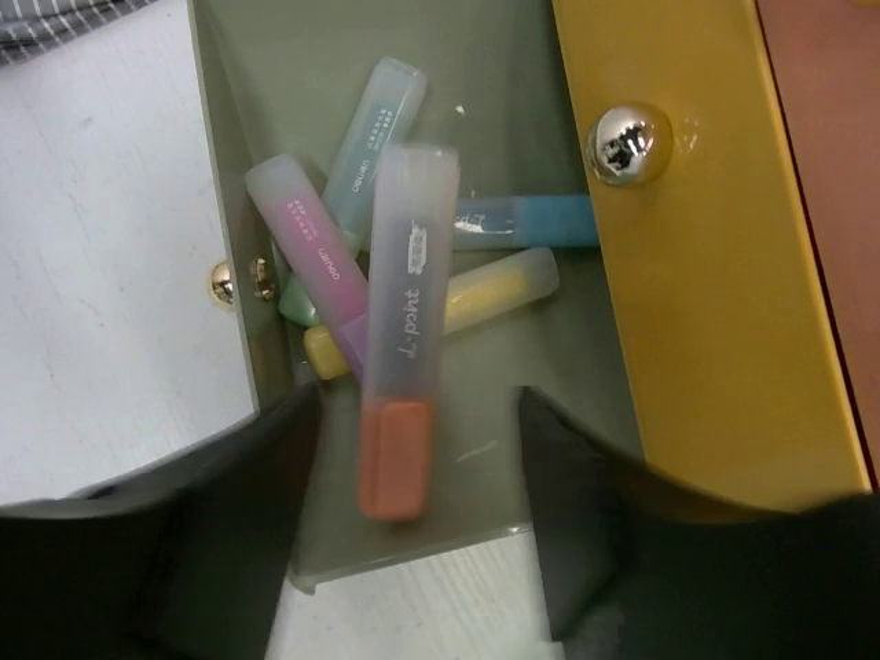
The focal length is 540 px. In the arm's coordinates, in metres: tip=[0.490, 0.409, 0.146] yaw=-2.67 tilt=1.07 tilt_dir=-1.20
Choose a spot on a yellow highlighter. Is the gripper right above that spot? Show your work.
Yellow highlighter: pixel (495, 289)
Spot straight below the gripper: (410, 401)
Offset right in the image ≈ 0.046 m
Offset up in the image ≈ 0.054 m
Image right, in the arm's axes = (cos(yaw), sin(yaw)) = (cos(-2.67), sin(-2.67)) = (-0.891, -0.454)
Image up, in the arm's axes = (-sin(yaw), cos(yaw)) = (0.454, -0.891)
Move = offset right × image right + offset up × image up = 0.046 × (-0.891, -0.454) + 0.054 × (0.454, -0.891) = (-0.016, -0.069) m
New position = tip + move = (0.490, 0.409) + (-0.016, -0.069) = (0.474, 0.340) m
Distance to move = √((-0.016)² + (-0.069)²) = 0.071 m
Lined up (within 0.02 m)? 0.071 ≥ 0.02, so no
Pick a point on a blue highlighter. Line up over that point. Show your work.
Blue highlighter: pixel (530, 217)
Spot straight below the gripper: (410, 401)
Offset right in the image ≈ 0.060 m
Offset up in the image ≈ 0.086 m
Image right, in the arm's axes = (cos(yaw), sin(yaw)) = (cos(-2.67), sin(-2.67)) = (-0.891, -0.454)
Image up, in the arm's axes = (-sin(yaw), cos(yaw)) = (0.454, -0.891)
Move = offset right × image right + offset up × image up = 0.060 × (-0.891, -0.454) + 0.086 × (0.454, -0.891) = (-0.014, -0.104) m
New position = tip + move = (0.490, 0.409) + (-0.014, -0.104) = (0.476, 0.305) m
Distance to move = √((-0.014)² + (-0.104)²) = 0.105 m
Lined up before moving (within 0.02 m)? 0.105 ≥ 0.02, so no
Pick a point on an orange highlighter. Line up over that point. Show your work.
Orange highlighter: pixel (406, 316)
Spot straight below the gripper: (410, 401)
Offset right in the image ≈ -0.003 m
Offset up in the image ≈ 0.024 m
Image right, in the arm's axes = (cos(yaw), sin(yaw)) = (cos(-2.67), sin(-2.67)) = (-0.891, -0.454)
Image up, in the arm's axes = (-sin(yaw), cos(yaw)) = (0.454, -0.891)
Move = offset right × image right + offset up × image up = -0.003 × (-0.891, -0.454) + 0.024 × (0.454, -0.891) = (0.014, -0.020) m
New position = tip + move = (0.490, 0.409) + (0.014, -0.020) = (0.504, 0.389) m
Distance to move = √(0.014² + (-0.020)²) = 0.024 m
Lined up before moving (within 0.02 m)? 0.024 ≥ 0.02, so no
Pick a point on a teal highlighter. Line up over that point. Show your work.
Teal highlighter: pixel (371, 124)
Spot straight below the gripper: (410, 401)
Offset right in the image ≈ -0.013 m
Offset up in the image ≈ 0.119 m
Image right, in the arm's axes = (cos(yaw), sin(yaw)) = (cos(-2.67), sin(-2.67)) = (-0.891, -0.454)
Image up, in the arm's axes = (-sin(yaw), cos(yaw)) = (0.454, -0.891)
Move = offset right × image right + offset up × image up = -0.013 × (-0.891, -0.454) + 0.119 × (0.454, -0.891) = (0.066, -0.100) m
New position = tip + move = (0.490, 0.409) + (0.066, -0.100) = (0.556, 0.309) m
Distance to move = √(0.066² + (-0.100)²) = 0.120 m
Lined up before moving (within 0.02 m)? 0.120 ≥ 0.02, so no
